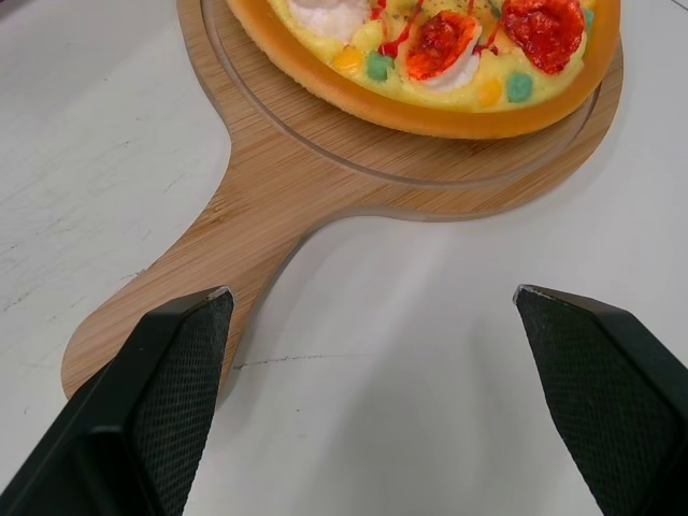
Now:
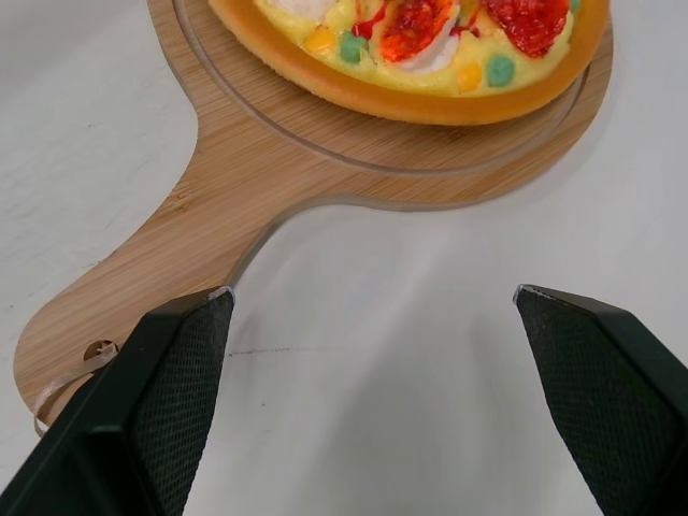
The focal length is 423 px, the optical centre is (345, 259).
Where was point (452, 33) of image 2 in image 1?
[473, 52]
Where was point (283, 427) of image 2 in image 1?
[318, 431]
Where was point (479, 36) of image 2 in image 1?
[499, 54]
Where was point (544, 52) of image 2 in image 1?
[560, 68]
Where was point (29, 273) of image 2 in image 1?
[72, 284]
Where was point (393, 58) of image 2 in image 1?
[419, 76]
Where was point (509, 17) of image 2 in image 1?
[526, 36]
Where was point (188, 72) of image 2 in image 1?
[221, 91]
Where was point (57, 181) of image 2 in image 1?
[97, 195]
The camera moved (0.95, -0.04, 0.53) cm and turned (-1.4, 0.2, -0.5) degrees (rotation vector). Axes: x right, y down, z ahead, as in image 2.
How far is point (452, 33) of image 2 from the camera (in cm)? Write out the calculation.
Same point in image 1: (473, 52)
Lens distortion: small
Without the rotation = (473, 52) rotated by (1.4, -0.2, 0.5) degrees = (475, 40)
Disparity in x = 475 − 452 = 23 px
Pixels from centre = 475 − 345 = 130 px
Depth = (focal length × move right − pixels from centre × move ahead) / disparity = (423 × 0.95 − 130 × 0.53) / 23 = (401.85 − 68.9) / 23 = 332.95 / 23 = 14.5 cm
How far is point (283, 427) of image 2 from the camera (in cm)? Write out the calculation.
Same point in image 1: (318, 431)
Lens distortion: small
Without the rotation = (318, 431) rotated by (1.4, -0.2, 0.5) degrees = (315, 419)
Disparity in x = 315 − 283 = 32 px
Pixels from centre = 315 − 345 = -30 px
Depth = (focal length × move right − pixels from centre × move ahead) / disparity = (423 × 0.95 − (-30) × 0.53) / 32 = (401.85 − (-15.9)) / 32 = 417.75 / 32 = 13.1 cm
